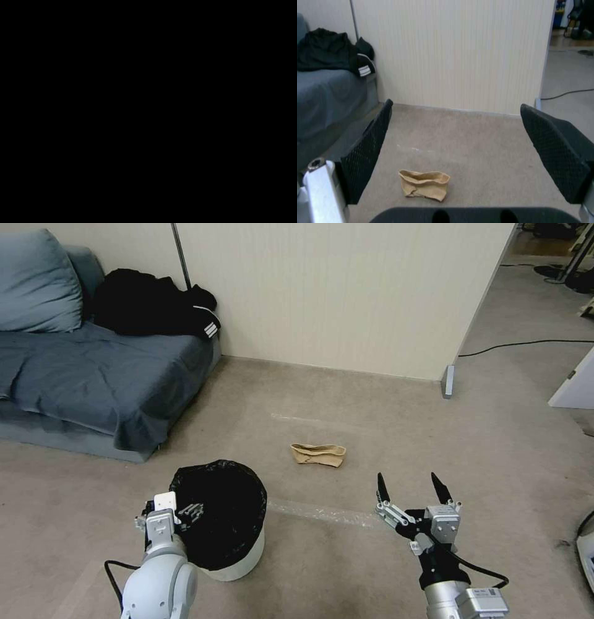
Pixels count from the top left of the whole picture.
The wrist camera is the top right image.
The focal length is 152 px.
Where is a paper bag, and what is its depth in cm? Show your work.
Location: (424, 185)
Opposite edges: (401, 181), (447, 187)
Span in the image = √((447 - 401)² + (187 - 181)²) = 46 px
Actual span ≈ 18.7 cm
Distance from the camera = focal length · actual span / span in the image = 152 · 18.7 / 46 = 61.8 cm
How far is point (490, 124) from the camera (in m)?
0.993
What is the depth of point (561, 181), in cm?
8.3
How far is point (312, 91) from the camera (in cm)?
72.0
